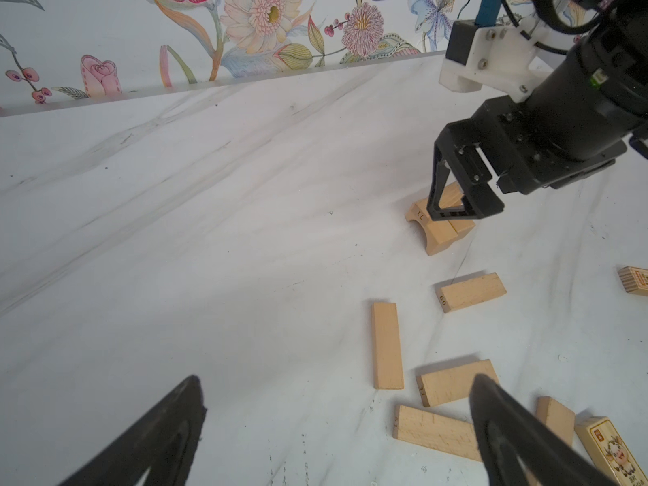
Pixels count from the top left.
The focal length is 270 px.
| the spot at (259, 305)/the spot at (378, 170) closer to camera | The spot at (259, 305) |
| the spot at (13, 340)/the spot at (567, 86) closer to camera | The spot at (567, 86) |
| the spot at (60, 164)/the spot at (103, 310) closer to camera | The spot at (103, 310) |
| Distance (the spot at (259, 305), the spot at (473, 36)) | 293 mm |
